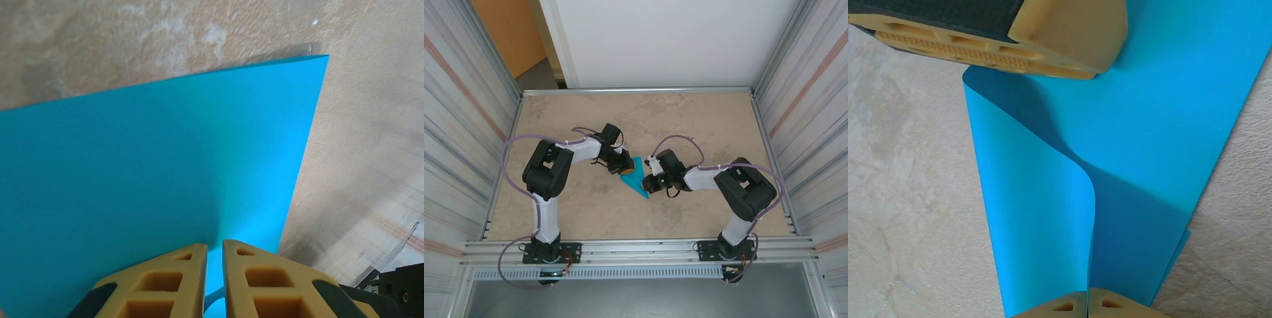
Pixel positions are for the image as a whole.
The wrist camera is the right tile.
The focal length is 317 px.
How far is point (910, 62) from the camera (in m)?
0.165
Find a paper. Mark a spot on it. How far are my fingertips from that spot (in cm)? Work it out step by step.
Where the fingertips would meet: at (1089, 305), depth ~ 9.4 cm
Paper: at (1169, 121), depth ~ 8.7 cm
Ahead = object depth - fingertip depth = 8.7 - 9.4 = -0.7 cm
Right of the fingertips ~ 2.2 cm
Down from the fingertips ~ -5.3 cm
Total distance = sqrt(ahead**2 + right**2 + down**2) = sqrt((-0.7)**2 + 2.2**2 + (-5.3)**2) = 5.8 cm
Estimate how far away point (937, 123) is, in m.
0.148
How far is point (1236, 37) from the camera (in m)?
0.079
